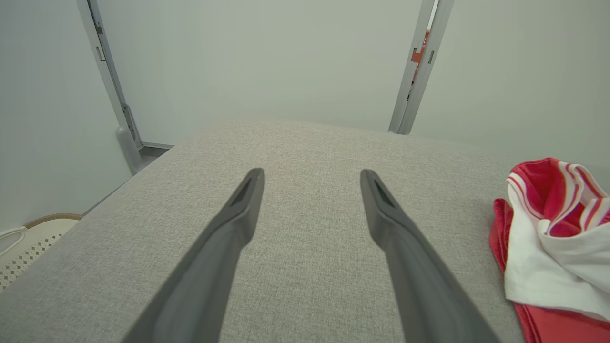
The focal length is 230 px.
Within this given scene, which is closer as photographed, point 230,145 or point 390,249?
point 390,249

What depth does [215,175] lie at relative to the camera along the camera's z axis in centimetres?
31.3

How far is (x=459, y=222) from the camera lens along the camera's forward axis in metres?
0.257

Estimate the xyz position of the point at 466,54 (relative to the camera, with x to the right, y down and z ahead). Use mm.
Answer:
(453, -308, 645)

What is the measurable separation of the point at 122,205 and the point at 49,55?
47.6 centimetres

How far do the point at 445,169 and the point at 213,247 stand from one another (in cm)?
36.9

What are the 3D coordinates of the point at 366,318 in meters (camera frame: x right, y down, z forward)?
(0.047, 0.122, 0.178)

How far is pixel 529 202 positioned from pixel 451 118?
60.2 centimetres

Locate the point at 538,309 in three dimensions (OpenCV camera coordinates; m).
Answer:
(0.188, 0.119, 0.176)

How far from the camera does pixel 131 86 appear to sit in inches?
32.68

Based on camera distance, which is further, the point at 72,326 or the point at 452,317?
the point at 72,326

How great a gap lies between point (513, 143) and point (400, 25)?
1.803 ft

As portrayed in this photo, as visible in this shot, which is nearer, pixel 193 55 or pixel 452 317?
pixel 452 317

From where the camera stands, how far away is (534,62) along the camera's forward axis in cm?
62.8

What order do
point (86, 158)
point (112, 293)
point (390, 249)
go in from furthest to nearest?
1. point (86, 158)
2. point (112, 293)
3. point (390, 249)

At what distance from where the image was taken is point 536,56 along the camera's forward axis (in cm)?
62.0

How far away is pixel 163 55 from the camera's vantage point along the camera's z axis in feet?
2.484

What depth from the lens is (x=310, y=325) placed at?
175 mm

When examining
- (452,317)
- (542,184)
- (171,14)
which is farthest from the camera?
(171,14)

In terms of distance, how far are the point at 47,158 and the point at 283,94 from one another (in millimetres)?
624

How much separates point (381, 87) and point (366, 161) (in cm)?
46.3

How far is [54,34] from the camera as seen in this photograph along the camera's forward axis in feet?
1.510

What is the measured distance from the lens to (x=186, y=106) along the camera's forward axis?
2.774 ft
